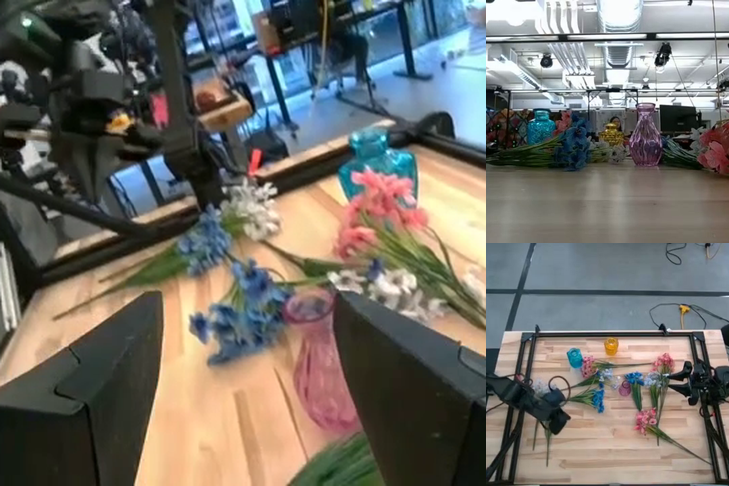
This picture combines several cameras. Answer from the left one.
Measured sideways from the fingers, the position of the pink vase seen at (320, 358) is 6.1cm to the right.
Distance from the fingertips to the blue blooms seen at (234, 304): 38.6cm.
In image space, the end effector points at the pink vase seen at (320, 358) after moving down.
